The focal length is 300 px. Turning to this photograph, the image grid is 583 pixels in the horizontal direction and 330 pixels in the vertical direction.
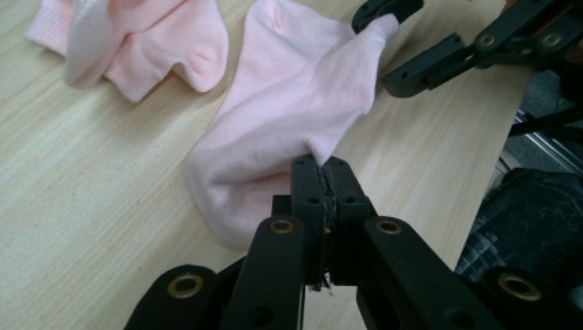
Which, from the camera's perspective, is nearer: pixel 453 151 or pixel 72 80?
pixel 72 80

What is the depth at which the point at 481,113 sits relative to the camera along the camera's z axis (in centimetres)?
21.0

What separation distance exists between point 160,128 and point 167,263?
0.213ft

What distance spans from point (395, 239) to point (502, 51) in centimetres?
12.1

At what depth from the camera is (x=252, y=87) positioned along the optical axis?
166 millimetres

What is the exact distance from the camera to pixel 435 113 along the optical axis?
0.651 feet

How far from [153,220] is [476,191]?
0.617 feet

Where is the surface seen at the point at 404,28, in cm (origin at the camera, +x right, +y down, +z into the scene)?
(8.2, -9.9, 21.4)

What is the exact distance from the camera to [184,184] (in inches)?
5.67

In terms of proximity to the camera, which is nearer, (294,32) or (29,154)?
(29,154)

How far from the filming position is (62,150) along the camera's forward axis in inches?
5.30

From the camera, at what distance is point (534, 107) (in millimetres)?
1076

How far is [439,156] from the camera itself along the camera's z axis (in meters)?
0.19

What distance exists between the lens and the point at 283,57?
17.0 centimetres

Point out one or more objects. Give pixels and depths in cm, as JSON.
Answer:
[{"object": "pink sock", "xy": [289, 112], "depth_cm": 15.2}]

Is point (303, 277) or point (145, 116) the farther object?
point (145, 116)

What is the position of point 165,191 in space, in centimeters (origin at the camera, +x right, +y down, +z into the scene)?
(-6.0, 1.3, 14.1)

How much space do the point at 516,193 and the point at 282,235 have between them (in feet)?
0.80
